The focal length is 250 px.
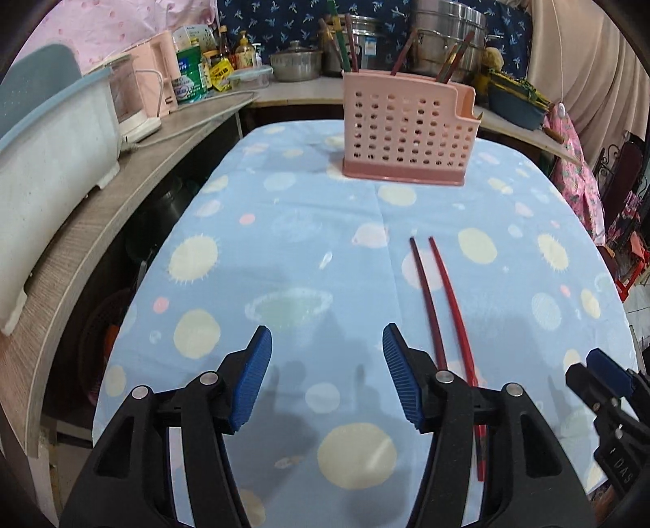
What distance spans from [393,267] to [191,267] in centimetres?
20.6

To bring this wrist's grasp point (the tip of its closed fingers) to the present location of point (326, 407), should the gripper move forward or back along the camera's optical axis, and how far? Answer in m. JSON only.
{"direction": "forward", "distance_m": 0.026}

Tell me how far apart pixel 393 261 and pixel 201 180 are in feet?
1.857

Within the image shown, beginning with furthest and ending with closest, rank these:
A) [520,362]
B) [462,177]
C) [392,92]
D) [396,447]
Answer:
[462,177] > [392,92] > [520,362] > [396,447]

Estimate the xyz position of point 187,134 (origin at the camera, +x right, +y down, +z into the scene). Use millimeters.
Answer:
(-236, -221, 339)

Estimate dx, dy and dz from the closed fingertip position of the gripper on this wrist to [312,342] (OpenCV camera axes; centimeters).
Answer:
(-1.1, 2.7, 5.8)

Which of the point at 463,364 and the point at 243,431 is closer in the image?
the point at 243,431

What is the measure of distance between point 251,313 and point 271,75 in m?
0.778

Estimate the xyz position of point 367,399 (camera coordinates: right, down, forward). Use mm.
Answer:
(30, 97, 159)

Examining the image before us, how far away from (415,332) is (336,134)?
392 millimetres

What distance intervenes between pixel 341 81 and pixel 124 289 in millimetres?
878

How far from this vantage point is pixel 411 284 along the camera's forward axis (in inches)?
8.61

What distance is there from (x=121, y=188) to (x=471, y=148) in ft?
1.600

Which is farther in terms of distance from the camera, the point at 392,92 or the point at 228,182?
the point at 228,182

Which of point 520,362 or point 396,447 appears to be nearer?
point 396,447

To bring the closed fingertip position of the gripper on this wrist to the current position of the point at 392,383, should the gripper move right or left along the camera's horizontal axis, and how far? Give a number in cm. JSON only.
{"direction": "right", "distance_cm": 4.9}

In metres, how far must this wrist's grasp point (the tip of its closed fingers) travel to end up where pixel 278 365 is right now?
0.072

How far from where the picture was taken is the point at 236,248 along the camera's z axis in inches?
9.94

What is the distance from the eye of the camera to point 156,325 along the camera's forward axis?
195mm

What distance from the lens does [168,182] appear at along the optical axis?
452mm

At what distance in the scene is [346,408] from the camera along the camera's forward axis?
155mm

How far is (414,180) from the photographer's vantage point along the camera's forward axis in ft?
1.043

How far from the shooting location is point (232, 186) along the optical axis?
1.083 ft

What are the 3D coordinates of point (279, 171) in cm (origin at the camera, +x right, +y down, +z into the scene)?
(-6.8, -13.5, 34.6)

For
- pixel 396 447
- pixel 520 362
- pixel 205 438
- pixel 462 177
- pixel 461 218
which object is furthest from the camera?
pixel 462 177

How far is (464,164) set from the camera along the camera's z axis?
0.981ft

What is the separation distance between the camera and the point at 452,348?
178 mm
